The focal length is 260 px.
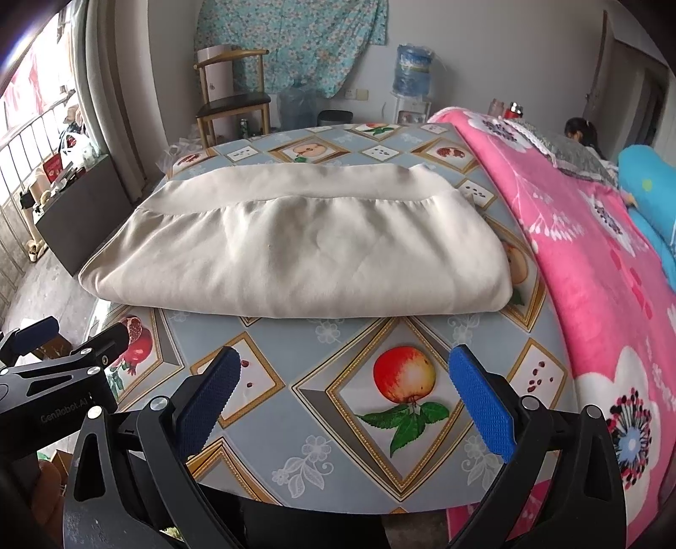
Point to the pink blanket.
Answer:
[591,261]

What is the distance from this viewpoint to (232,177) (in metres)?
0.34

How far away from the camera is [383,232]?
272 mm

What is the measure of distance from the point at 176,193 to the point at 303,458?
0.39 metres

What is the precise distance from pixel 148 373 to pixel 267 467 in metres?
0.14

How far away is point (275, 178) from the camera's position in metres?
0.33

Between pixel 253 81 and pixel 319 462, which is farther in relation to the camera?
pixel 253 81

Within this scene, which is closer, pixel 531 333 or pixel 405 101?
pixel 531 333

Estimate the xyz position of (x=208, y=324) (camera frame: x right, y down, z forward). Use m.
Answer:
(-0.133, 0.047, 0.222)

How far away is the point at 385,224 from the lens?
11.16 inches

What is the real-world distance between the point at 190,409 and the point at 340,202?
0.27m

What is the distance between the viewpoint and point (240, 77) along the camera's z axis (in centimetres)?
133.2

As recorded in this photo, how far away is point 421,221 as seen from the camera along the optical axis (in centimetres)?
29.9

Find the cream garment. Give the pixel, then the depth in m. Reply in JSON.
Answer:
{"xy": [296, 248], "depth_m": 0.245}

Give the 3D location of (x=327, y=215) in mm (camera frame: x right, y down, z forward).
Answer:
(-20, -67, 279)

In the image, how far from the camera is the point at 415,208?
1.025 feet

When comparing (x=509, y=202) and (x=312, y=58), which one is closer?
(x=509, y=202)

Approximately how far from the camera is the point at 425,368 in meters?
0.21

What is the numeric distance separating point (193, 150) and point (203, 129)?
1.010 ft
